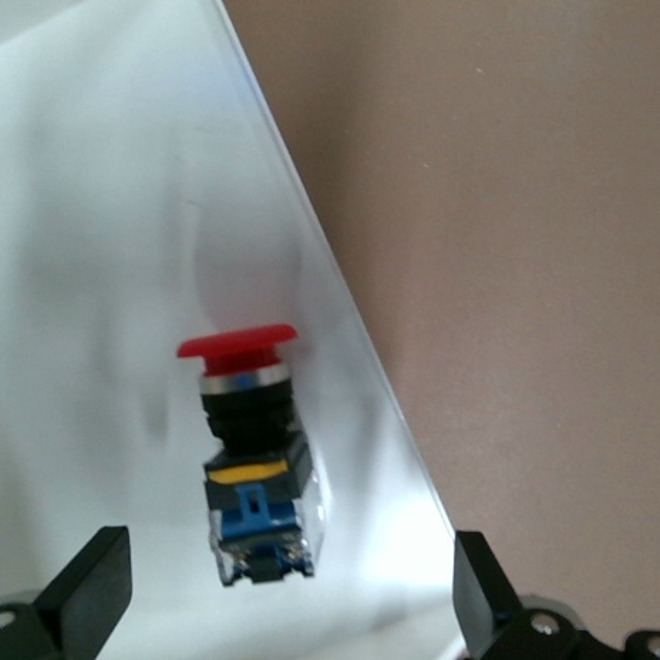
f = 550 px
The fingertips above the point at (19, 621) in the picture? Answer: yes
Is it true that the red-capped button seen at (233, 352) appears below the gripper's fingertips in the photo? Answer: no
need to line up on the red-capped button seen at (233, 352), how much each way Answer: 20 millimetres left, then 56 millimetres up
